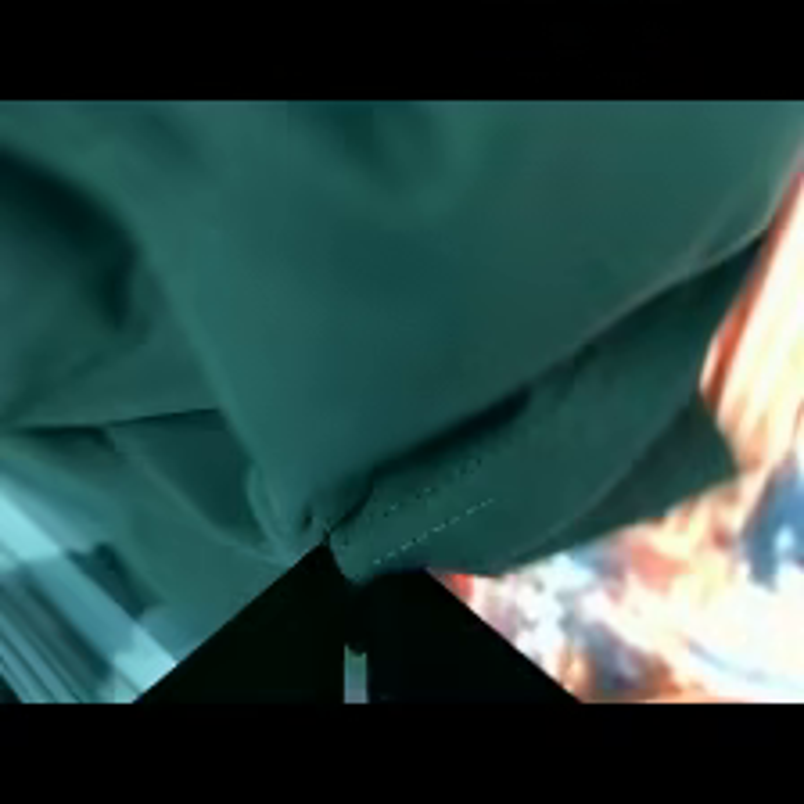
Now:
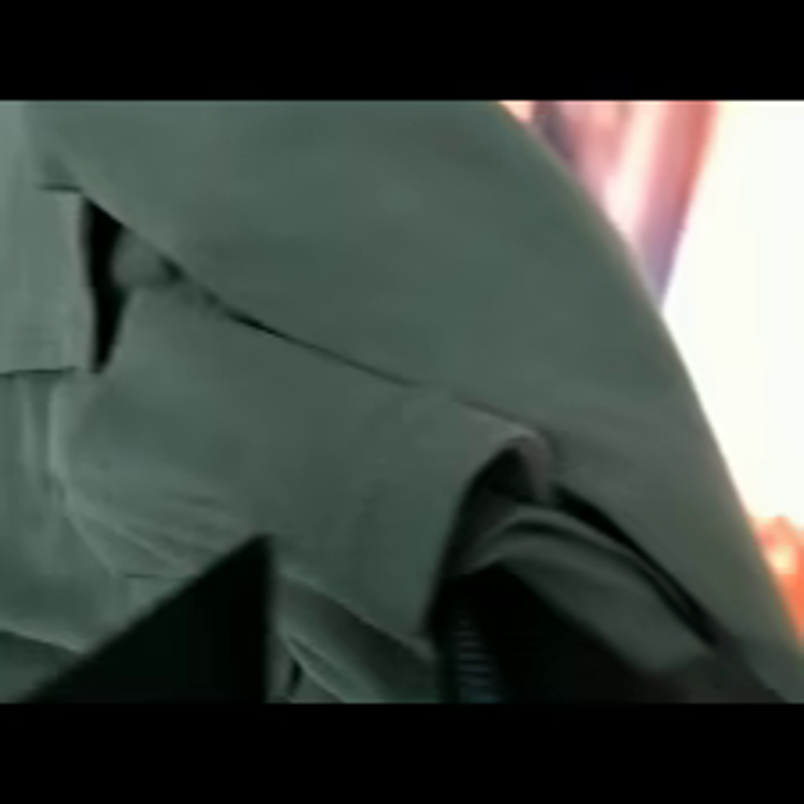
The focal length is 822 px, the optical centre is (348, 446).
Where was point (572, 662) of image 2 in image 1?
on the gripper
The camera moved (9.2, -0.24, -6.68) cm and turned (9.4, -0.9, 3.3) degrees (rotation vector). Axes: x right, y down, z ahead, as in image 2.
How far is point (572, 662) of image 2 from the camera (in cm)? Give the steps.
Match in image 1: it moves with the camera, so can't triangulate
Estimated depth: about 13.2 cm
